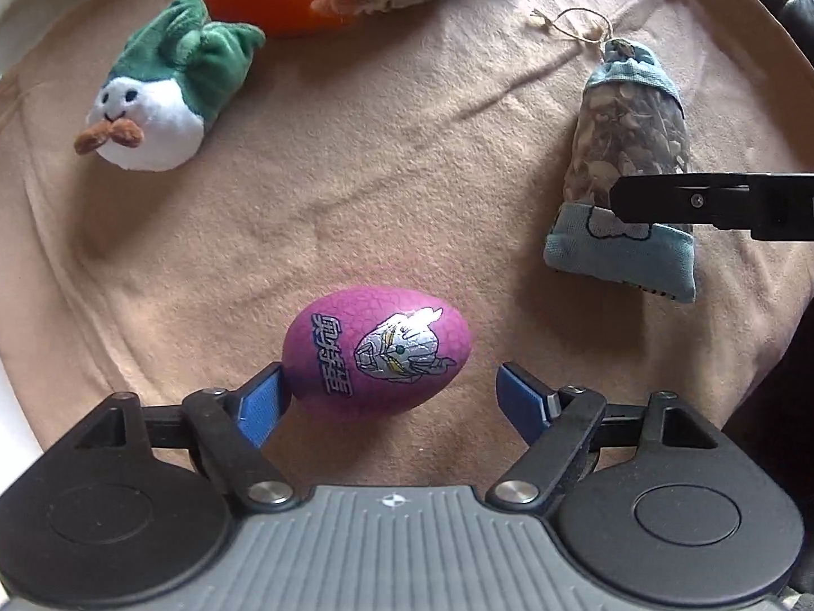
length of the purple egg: 5.9 centimeters
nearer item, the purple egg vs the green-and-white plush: The purple egg
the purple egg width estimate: 4.0 centimeters
